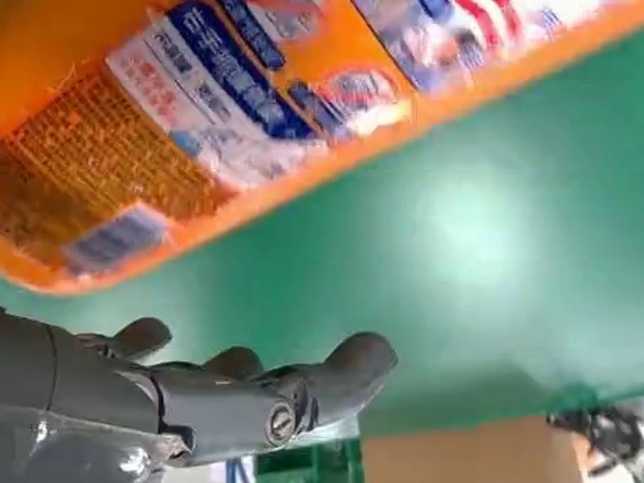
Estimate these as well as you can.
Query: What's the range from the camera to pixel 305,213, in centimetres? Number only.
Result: 29.5
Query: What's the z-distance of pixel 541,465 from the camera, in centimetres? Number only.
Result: 72.7
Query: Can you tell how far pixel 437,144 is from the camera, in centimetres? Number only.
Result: 25.5
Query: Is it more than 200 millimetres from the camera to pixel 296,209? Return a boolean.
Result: true
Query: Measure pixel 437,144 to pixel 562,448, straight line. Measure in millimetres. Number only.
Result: 607
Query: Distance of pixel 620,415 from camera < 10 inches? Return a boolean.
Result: false
